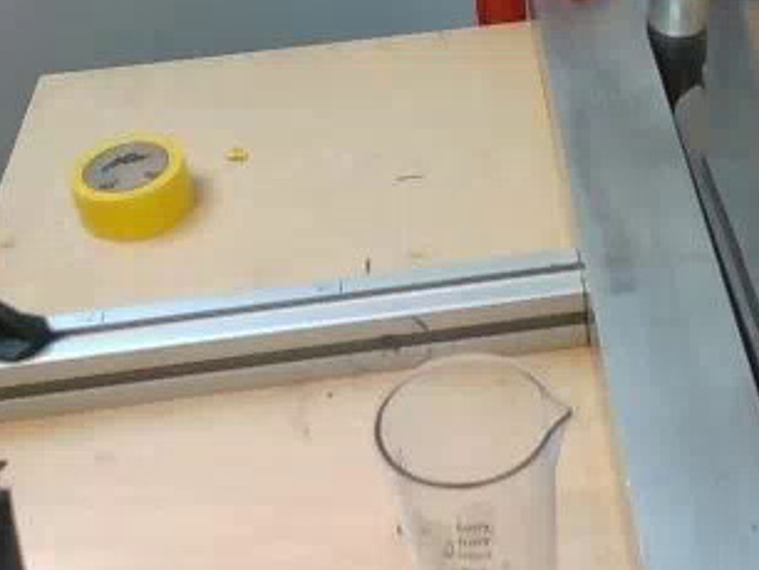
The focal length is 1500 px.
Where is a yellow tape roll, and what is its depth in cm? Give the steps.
Position in the image: (130, 182)
Endpoints: (77, 206), (187, 169)
Size in the image = √((187 - 77)² + (206 - 169)²) = 116 px
Real size ≈ 5.4 cm
Depth = focal length · real size / size in the image = 1500 · 5.4 / 116 = 69.8 cm
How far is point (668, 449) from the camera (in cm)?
49.9
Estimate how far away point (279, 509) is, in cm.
56.7
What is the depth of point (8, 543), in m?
0.116
